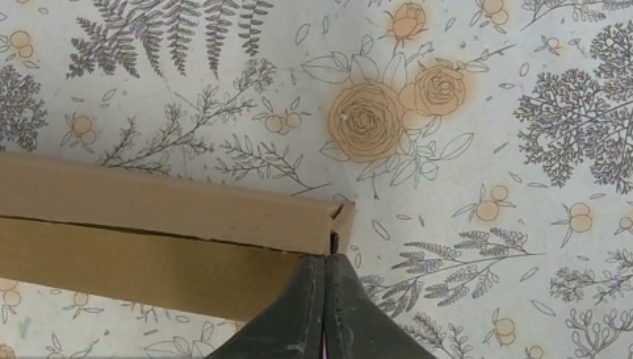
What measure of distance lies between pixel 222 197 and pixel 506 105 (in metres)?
0.181

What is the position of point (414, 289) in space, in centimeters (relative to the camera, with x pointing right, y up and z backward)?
(5.1, -5.7, -29.2)

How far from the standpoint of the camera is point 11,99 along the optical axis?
0.317m

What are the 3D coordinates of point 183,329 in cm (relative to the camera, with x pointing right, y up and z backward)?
(-7.1, -8.0, -30.1)

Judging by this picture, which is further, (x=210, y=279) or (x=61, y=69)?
(x=61, y=69)

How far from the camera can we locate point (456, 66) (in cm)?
29.5

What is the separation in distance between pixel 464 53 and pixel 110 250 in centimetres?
20.6

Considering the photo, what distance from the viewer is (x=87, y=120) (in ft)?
1.024

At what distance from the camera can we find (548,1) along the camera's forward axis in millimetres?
293

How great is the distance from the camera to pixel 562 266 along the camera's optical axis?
285mm

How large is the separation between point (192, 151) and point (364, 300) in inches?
8.50

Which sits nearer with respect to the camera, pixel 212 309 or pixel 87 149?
pixel 212 309

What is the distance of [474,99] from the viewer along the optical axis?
0.294 metres

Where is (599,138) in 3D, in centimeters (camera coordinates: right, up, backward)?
(14.5, 2.1, -28.7)

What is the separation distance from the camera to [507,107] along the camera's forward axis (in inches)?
11.49

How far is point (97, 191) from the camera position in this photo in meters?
0.173

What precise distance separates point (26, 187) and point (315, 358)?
13.3 cm

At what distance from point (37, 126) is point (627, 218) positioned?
1.038 ft

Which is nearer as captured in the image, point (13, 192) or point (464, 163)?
point (13, 192)

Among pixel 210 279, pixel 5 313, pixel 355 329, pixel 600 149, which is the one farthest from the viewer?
pixel 5 313

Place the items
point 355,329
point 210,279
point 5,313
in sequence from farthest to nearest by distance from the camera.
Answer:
point 5,313, point 210,279, point 355,329

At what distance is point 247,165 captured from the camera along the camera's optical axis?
30.3 centimetres
